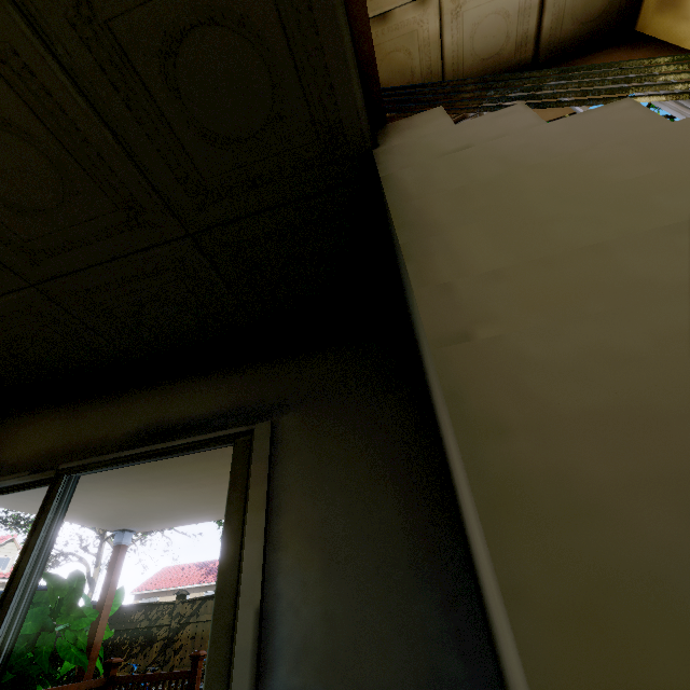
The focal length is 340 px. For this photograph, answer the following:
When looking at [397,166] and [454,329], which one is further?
[397,166]

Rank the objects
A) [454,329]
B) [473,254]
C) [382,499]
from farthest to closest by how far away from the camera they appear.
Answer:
[382,499]
[473,254]
[454,329]

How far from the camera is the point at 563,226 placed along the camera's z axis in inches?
37.0

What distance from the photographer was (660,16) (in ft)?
10.8

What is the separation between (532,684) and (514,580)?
4.6 inches

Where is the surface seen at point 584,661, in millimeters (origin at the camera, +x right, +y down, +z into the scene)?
(326, 430, 469)

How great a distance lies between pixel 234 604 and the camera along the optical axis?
152cm

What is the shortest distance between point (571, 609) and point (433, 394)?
0.73 m

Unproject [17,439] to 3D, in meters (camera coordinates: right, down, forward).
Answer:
(-2.42, 0.70, 2.55)

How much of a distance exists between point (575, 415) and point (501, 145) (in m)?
1.06

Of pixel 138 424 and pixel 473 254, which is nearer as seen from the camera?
pixel 473 254

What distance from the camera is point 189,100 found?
4.34 feet

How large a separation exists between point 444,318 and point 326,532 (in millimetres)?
1225

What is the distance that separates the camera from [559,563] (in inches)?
21.0

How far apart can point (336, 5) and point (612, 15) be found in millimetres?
4273

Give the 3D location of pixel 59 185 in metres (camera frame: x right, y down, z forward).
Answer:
(-1.26, -0.70, 1.53)

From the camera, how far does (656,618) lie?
0.47 meters

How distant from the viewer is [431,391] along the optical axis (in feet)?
4.37

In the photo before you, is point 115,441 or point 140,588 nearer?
point 115,441

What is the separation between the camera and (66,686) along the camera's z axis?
3.59m

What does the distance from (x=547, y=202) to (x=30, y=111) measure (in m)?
1.87

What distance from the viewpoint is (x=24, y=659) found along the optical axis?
392cm

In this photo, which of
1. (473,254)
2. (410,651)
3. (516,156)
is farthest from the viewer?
(410,651)
